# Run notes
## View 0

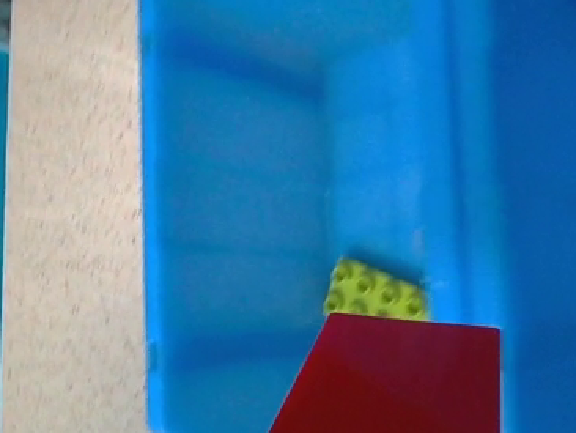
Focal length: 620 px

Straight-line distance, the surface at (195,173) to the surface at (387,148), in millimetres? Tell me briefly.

roughly 99 mm

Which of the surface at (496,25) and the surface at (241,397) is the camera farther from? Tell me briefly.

The surface at (241,397) sits farther back.

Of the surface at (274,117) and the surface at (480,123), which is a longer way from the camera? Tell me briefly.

That would be the surface at (274,117).

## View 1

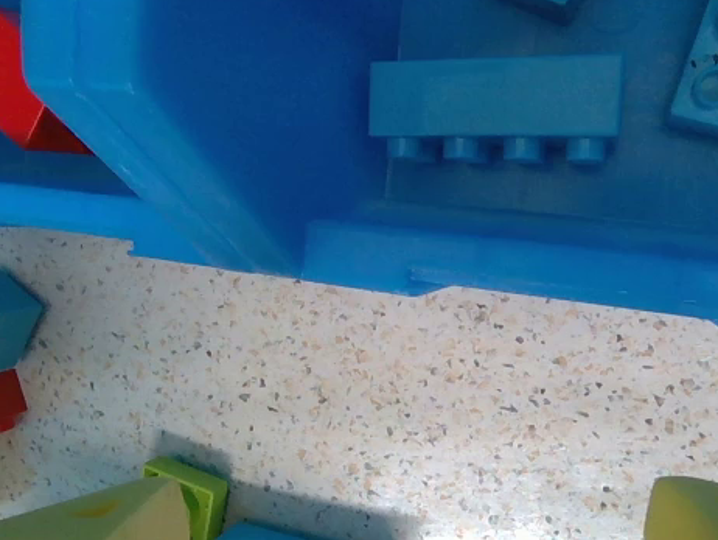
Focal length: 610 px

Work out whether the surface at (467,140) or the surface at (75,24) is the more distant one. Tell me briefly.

The surface at (467,140).

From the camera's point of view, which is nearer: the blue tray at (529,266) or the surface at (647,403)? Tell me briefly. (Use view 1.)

The blue tray at (529,266) is nearer the lens.

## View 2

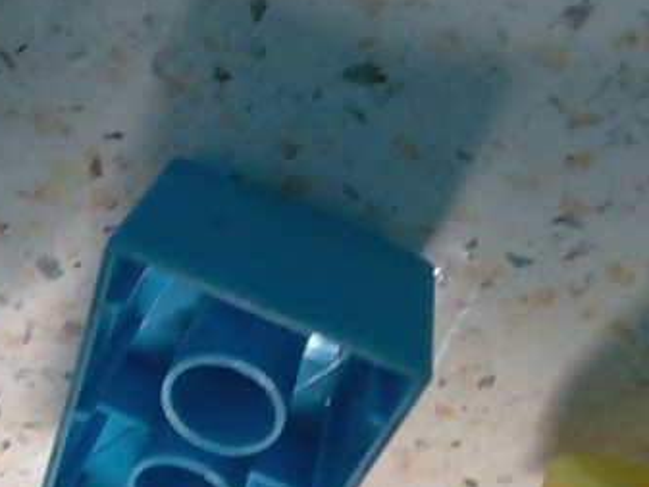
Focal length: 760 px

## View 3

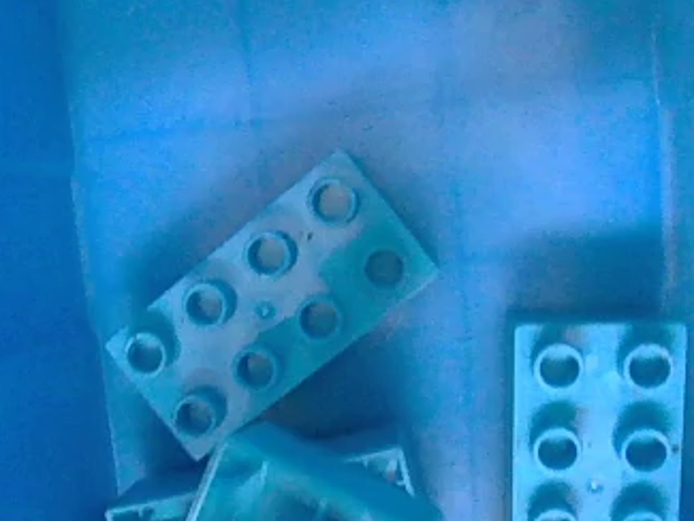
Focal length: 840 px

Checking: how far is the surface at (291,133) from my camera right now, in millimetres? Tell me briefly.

Around 185 mm.

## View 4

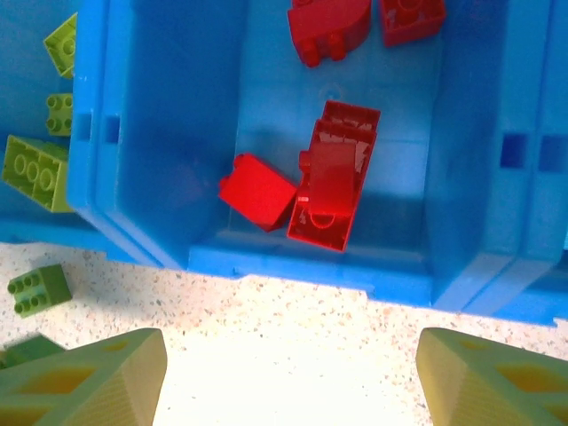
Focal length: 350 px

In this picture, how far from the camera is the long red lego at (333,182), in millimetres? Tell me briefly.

Roughly 167 mm from the viewpoint.

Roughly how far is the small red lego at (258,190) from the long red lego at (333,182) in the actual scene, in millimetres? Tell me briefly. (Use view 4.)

I'd say 52 mm.

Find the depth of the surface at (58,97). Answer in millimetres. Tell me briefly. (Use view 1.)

The depth is 103 mm.

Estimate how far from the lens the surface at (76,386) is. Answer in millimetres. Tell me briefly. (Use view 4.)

Its depth is about 64 mm.

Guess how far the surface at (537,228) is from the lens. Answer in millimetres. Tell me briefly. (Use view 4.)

I'd estimate 106 mm.

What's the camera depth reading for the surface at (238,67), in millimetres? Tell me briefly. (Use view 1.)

Somewhere near 118 mm.

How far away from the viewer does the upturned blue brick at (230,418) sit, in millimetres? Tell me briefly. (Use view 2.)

Looks like 82 mm.

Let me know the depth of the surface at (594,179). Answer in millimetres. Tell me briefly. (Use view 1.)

It's 171 mm away.

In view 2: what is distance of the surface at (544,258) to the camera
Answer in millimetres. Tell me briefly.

It's about 88 mm away.

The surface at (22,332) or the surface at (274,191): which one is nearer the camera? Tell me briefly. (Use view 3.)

Looks like the surface at (22,332).

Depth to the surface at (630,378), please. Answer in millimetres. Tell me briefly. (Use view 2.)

It's roughly 94 mm from the lens.

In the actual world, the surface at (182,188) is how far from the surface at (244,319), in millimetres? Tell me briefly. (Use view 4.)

Roughly 111 mm.

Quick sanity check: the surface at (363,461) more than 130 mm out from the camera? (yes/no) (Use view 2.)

No.

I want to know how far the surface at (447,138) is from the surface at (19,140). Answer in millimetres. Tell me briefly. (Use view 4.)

Around 256 mm.

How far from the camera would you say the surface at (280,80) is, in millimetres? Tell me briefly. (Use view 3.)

The camera is 185 mm from the surface at (280,80).

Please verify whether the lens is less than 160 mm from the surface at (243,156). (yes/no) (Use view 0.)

No.

